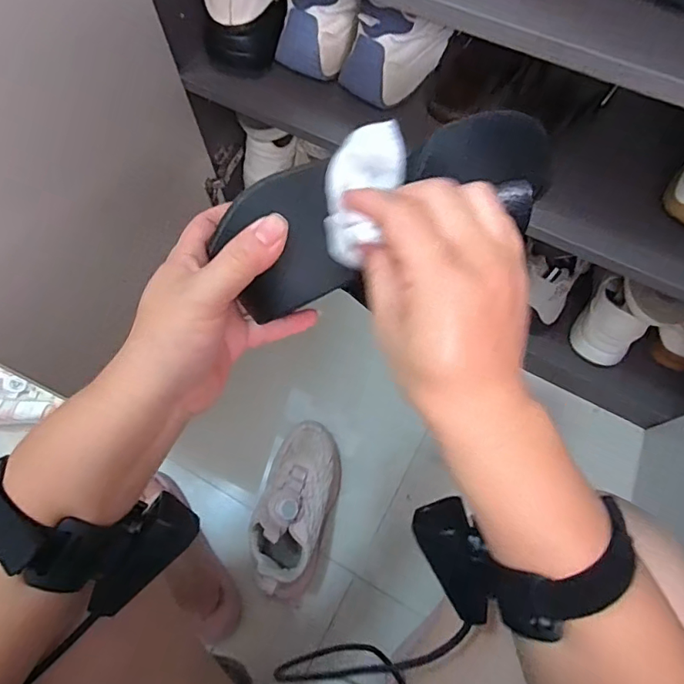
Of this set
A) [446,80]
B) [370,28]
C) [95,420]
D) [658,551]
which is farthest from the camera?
[446,80]

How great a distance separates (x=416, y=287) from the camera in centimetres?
21.1

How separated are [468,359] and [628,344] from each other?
0.667m

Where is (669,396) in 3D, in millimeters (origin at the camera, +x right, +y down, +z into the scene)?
(491, 81, 725)

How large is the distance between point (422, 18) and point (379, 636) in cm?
78.3

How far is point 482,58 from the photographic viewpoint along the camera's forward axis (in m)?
0.611

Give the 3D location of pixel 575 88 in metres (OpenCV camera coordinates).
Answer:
(0.277, -0.302, 0.576)

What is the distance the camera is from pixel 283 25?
0.612 m

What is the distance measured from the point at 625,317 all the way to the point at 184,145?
68.9 cm

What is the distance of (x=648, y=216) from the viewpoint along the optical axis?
63.4 centimetres

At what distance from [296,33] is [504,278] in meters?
0.532

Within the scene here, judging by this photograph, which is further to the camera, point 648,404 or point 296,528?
point 648,404

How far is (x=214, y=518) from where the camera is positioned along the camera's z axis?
0.771 m

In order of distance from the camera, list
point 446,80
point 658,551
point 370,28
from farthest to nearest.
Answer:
point 446,80 → point 370,28 → point 658,551

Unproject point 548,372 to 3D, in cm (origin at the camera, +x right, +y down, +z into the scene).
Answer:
(35.3, 5.2, 82.8)

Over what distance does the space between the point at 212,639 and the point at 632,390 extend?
723 millimetres

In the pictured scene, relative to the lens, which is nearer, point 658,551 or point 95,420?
point 95,420

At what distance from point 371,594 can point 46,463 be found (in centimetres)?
58.8

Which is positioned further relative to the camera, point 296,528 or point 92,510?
point 296,528

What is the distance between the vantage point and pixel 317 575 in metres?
0.717

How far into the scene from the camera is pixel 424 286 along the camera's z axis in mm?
210

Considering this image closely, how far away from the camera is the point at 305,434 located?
29.57 inches

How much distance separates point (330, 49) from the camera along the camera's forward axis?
0.607 metres
